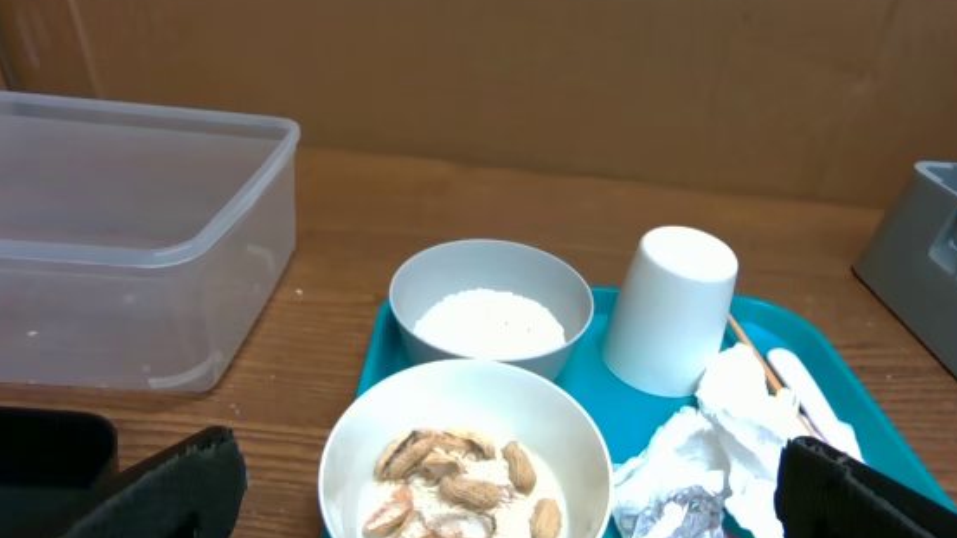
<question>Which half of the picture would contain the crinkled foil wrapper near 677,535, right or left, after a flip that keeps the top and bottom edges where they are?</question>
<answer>left</answer>
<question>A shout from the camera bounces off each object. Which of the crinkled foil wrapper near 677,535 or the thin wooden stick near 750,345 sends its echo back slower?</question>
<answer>the thin wooden stick</answer>
